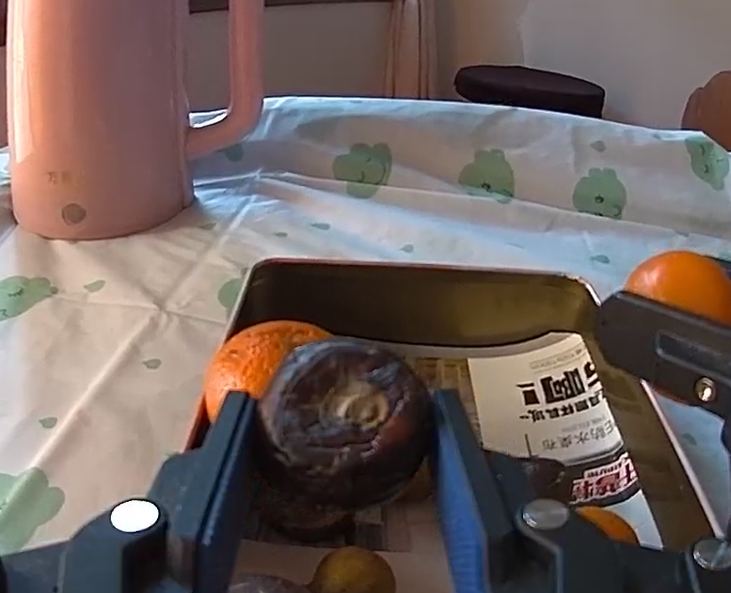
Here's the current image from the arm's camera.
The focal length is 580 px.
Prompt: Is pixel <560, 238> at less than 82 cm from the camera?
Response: Yes

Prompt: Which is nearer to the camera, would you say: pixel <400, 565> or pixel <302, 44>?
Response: Pixel <400, 565>

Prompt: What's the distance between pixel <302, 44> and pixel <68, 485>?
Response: 181.4 cm

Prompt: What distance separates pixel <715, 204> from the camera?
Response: 41.9 cm

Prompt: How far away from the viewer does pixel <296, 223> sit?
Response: 38.6 cm

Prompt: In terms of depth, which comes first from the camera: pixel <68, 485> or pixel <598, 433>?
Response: Pixel <68, 485>

